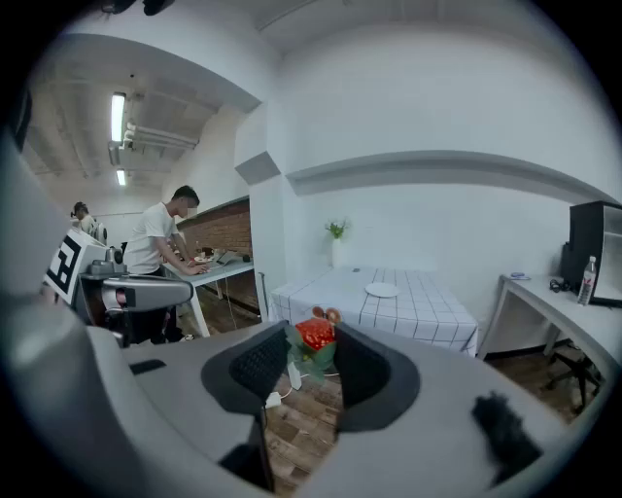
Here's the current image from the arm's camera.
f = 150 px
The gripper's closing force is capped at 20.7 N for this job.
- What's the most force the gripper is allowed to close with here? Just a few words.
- 20.7 N
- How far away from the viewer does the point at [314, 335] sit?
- Roughly 98 millimetres.
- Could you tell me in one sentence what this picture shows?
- A wide-angle view from a gripper holding something red and green in a white-walled room, with a table under a checked cloth ahead and a person in a white T-shirt working at a desk to the left.
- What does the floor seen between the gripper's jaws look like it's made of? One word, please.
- Wood
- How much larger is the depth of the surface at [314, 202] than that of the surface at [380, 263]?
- That's about 173 millimetres.
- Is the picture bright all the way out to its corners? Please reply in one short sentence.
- No, the corners fade to black around the round fisheye view.
